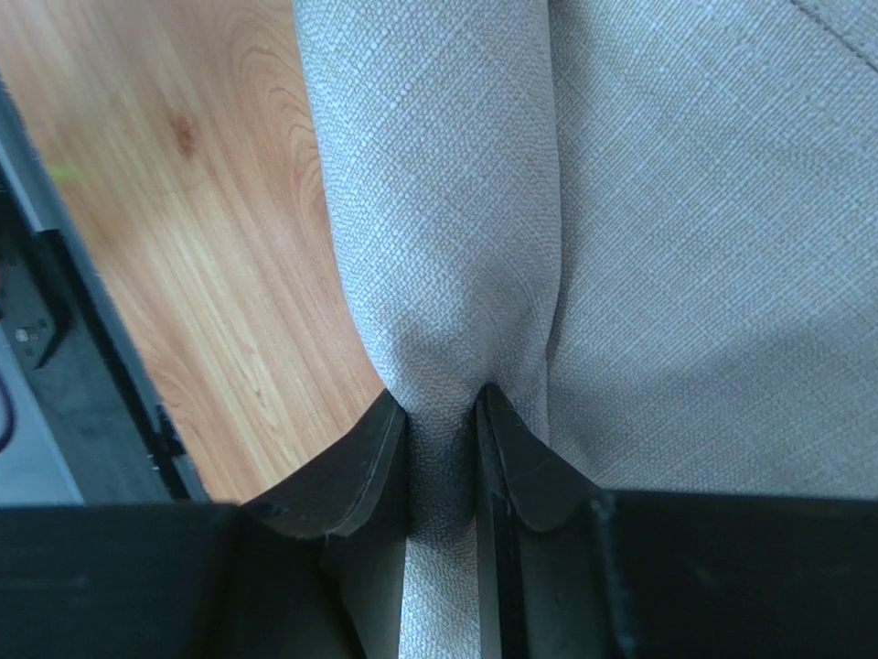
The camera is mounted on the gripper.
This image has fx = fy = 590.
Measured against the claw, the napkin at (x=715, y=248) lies right.
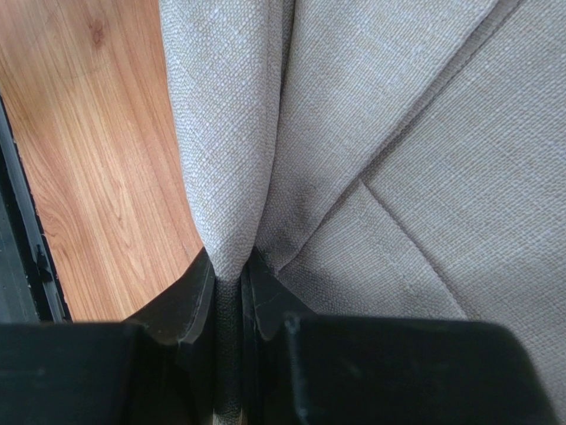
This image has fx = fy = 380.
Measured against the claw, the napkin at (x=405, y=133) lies right.
